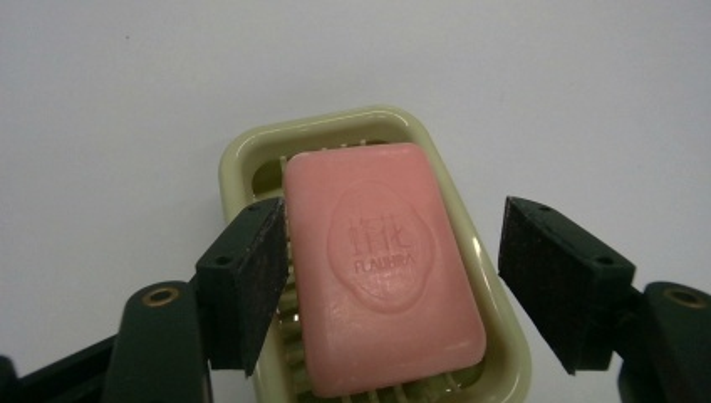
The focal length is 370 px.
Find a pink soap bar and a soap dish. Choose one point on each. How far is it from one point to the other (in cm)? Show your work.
Pink soap bar: pixel (393, 328), depth ≈ 9.9 cm
Soap dish: pixel (495, 382), depth ≈ 11.2 cm
Gap across the image ≈ 3.9 cm
Depth gap = 11.2 − 9.9 = 1.3 cm
Total distance = √(gap across the image² + depth gap²) = √(3.9² + 1.3²) = 4.1 cm
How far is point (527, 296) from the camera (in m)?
0.09
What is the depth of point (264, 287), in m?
0.08
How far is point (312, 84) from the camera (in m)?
0.20
